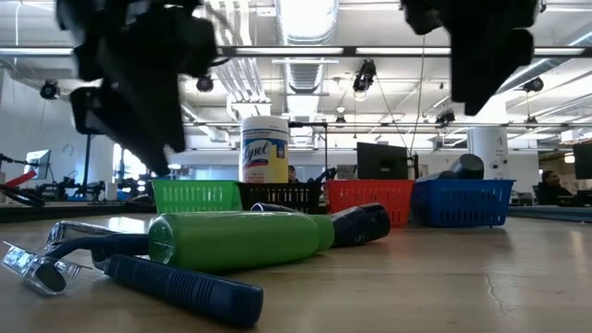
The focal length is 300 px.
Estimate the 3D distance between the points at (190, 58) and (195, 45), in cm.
1.7
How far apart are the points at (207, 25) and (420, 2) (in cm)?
20.7
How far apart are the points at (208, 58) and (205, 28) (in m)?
0.027
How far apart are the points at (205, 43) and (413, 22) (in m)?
0.219
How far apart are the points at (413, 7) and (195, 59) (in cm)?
22.0
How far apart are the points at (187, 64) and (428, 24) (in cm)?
25.7
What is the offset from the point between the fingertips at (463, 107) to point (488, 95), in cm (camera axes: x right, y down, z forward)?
3.1, -1.4, 1.1
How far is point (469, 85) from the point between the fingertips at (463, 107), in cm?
3.5
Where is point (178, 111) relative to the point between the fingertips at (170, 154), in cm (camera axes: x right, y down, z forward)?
1.3, -2.9, -1.7
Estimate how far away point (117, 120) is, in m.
0.239
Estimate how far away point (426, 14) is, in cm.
31.1
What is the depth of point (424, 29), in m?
0.336
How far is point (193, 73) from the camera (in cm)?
29.6
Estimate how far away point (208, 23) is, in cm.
27.2
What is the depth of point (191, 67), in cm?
29.0
